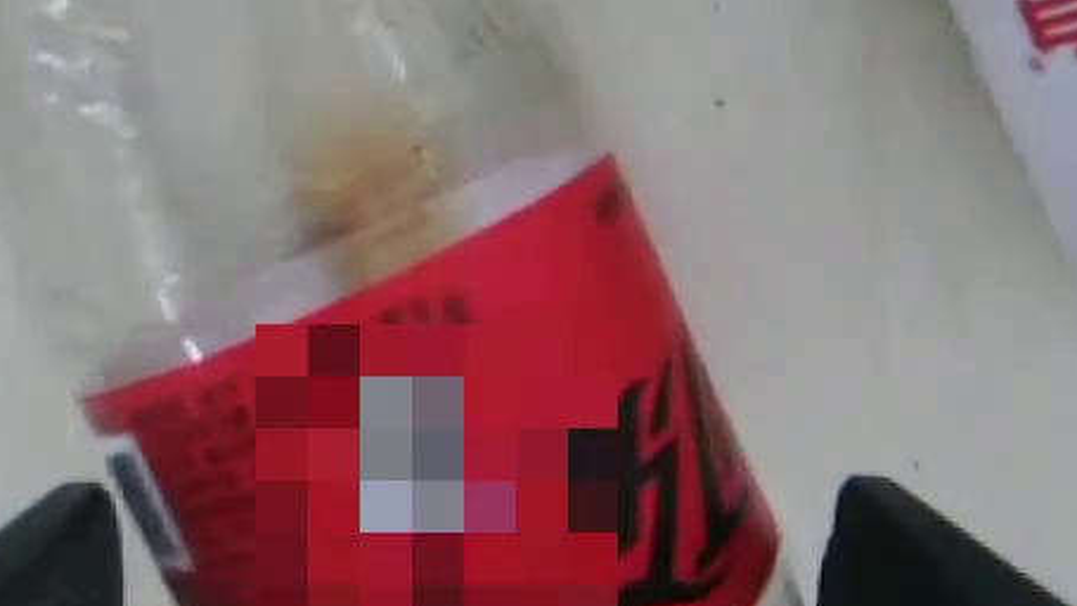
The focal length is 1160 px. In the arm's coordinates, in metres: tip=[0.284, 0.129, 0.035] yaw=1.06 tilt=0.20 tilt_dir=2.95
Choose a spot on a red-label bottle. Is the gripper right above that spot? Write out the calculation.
Red-label bottle: pixel (439, 559)
Spot straight below the gripper: (473, 561)
Gap right in the image ≈ -0.003 m
Gap up in the image ≈ 0.009 m
Image right, in the arm's axes = (cos(yaw), sin(yaw)) = (cos(1.06), sin(1.06)) = (0.489, 0.872)
Image up, in the arm's axes = (-sin(yaw), cos(yaw)) = (-0.872, 0.489)
Move = gap right × image right + gap up × image up = -0.003 × (0.489, 0.872) + 0.009 × (-0.872, 0.489) = (-0.009, 0.002) m
Target = tip + move = (0.284, 0.129) + (-0.009, 0.002) = (0.275, 0.131) m
Distance to move = √((-0.009)² + 0.002²) = 0.009 m
Lined up (within 0.02 m)? 0.009 < 0.02, so yes
